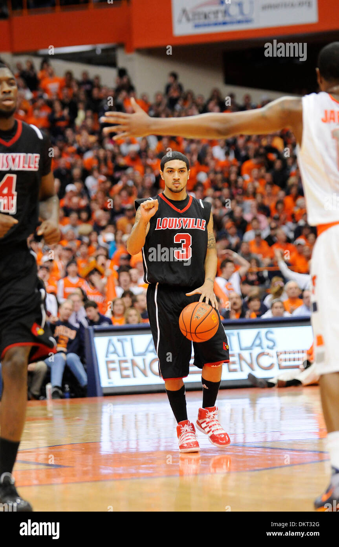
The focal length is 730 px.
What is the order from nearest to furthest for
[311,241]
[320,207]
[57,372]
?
[320,207] < [57,372] < [311,241]

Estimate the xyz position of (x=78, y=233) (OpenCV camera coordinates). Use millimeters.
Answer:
(-2047, -900, 16516)

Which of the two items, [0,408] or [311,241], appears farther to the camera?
[311,241]

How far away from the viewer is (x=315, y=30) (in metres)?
20.9

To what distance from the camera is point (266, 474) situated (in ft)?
14.9

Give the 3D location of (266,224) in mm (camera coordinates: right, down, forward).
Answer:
(2244, -1135, 16859)

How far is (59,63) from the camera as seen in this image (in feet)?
80.7

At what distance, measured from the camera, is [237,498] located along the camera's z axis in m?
3.88

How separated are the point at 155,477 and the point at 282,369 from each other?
7.44 metres

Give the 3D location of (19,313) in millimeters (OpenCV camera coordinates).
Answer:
(-830, 223, 4059)

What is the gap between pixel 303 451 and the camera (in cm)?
530

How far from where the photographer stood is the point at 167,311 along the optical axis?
230 inches

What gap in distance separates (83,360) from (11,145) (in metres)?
8.15

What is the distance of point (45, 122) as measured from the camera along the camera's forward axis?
71.6 feet

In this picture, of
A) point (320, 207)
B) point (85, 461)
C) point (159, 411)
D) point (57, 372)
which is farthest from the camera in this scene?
point (57, 372)

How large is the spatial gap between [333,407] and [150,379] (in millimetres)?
8155

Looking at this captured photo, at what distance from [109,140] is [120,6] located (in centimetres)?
563

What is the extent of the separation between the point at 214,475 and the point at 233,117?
2.25 meters

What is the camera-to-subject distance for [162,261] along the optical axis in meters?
5.86

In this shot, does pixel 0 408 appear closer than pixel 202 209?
Yes

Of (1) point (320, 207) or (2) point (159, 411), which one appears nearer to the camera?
(1) point (320, 207)

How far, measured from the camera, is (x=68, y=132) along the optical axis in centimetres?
2070

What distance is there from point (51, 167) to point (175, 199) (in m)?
1.72
